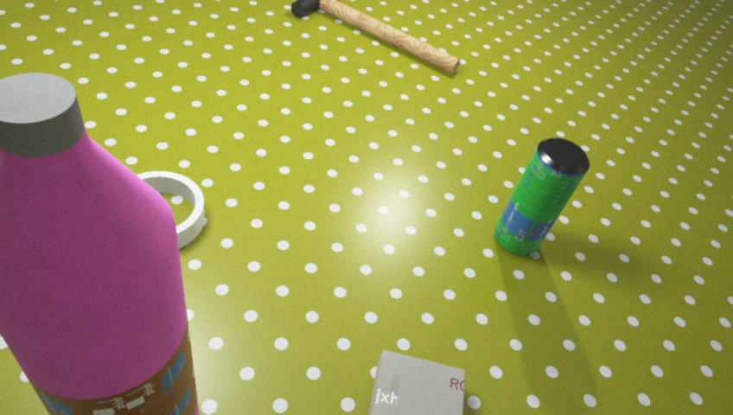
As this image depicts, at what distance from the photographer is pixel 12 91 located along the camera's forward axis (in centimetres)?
19.5

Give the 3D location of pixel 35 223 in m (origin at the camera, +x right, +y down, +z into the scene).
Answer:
(-0.127, 0.006, 0.208)

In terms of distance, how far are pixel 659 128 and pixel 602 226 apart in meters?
0.285

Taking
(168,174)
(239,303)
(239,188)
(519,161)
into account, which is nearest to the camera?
(239,303)

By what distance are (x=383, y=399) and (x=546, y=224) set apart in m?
0.259

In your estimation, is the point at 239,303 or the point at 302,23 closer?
the point at 239,303

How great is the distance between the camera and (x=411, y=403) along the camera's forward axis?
43.9 centimetres

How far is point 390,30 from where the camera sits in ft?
2.831

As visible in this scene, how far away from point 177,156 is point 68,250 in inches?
16.83

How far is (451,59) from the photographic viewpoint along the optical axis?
0.834m

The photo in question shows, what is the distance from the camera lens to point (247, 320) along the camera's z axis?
0.497 metres

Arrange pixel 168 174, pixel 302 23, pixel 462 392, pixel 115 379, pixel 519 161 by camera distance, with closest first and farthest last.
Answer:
pixel 115 379 → pixel 462 392 → pixel 168 174 → pixel 519 161 → pixel 302 23

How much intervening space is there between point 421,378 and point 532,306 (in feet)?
0.564

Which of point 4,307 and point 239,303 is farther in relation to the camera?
point 239,303

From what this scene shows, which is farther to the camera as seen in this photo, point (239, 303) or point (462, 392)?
point (239, 303)

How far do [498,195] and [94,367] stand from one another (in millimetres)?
517

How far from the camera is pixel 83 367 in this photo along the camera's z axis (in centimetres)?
25.4

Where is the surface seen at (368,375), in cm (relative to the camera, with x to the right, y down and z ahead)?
(0.2, 14.9, 48.0)

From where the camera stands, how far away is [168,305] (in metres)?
0.270

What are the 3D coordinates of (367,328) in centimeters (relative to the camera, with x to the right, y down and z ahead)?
(0.1, 11.5, 51.2)

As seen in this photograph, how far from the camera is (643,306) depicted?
59.1 centimetres

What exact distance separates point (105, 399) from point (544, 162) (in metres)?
0.415

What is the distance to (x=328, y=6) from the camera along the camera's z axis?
896mm
